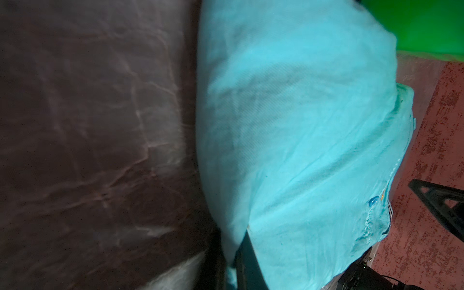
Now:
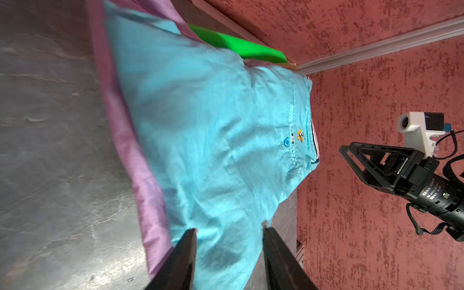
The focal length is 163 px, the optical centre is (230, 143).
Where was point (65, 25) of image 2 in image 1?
out of view
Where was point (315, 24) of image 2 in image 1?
out of view
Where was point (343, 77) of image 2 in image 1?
out of view
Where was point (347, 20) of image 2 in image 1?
out of view
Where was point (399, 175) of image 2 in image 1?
out of view
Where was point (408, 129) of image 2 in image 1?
out of view
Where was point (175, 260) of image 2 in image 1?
on the gripper
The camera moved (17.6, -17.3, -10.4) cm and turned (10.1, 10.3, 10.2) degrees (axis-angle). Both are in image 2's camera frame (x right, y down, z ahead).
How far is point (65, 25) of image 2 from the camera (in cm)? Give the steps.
Same point in image 1: out of view, so can't triangulate
Depth by eye ≈ 18.1 cm
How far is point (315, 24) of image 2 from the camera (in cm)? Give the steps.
Same point in image 1: out of view, so can't triangulate
Depth by eye ≈ 42.8 cm
